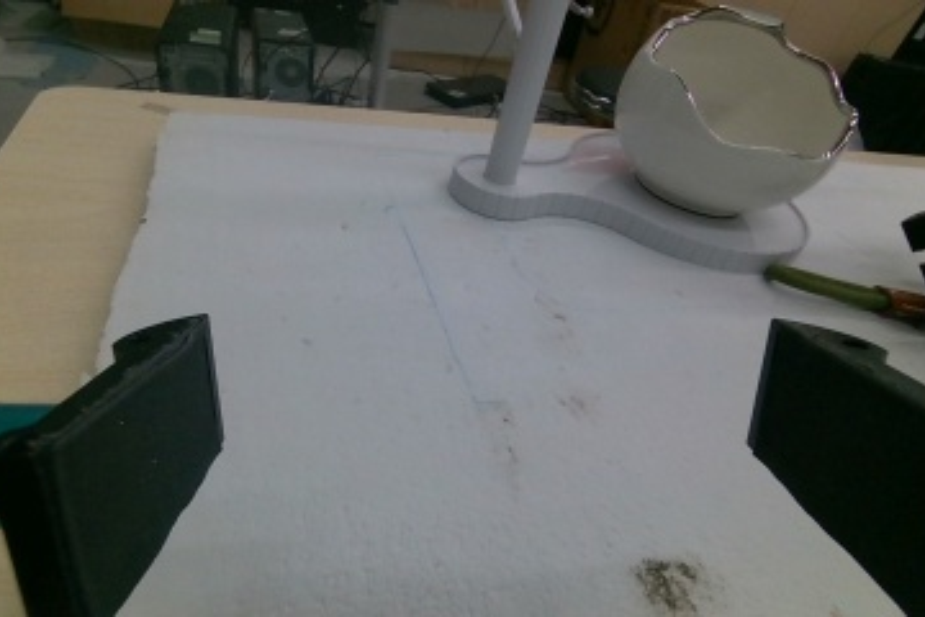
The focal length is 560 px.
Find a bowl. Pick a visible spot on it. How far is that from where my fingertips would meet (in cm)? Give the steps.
Where the fingertips would meet: at (477, 345), depth ≈ 11.4 cm
Bowl: at (733, 114), depth ≈ 39.1 cm
Forward = object depth - fingertip depth = 39.1 - 11.4 = 27.7 cm
Right of the fingertips ≈ 20.5 cm
Down from the fingertips ≈ -14.4 cm
Distance = √(forward² + right² + down²) = √(27.7² + 20.5² + (-14.4)²) = 37.3 cm
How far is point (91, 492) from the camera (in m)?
0.056
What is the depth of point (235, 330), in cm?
22.6
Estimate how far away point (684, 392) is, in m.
0.247
